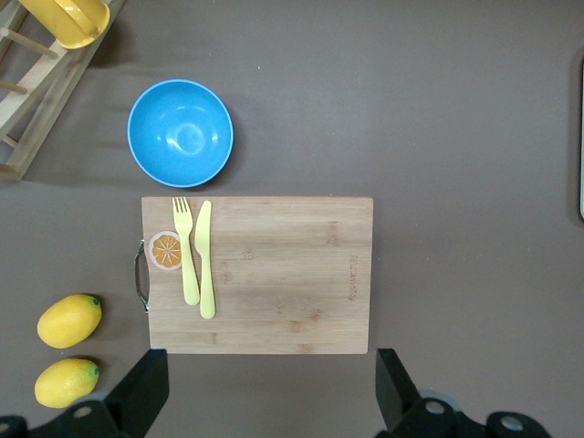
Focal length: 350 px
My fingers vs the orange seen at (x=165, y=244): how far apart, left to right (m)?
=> 0.174 metres left
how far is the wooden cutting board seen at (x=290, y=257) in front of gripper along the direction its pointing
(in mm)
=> 347 millimetres
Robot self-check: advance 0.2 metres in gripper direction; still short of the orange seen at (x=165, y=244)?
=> Yes
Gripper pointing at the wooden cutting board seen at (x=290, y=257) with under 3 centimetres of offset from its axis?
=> Yes
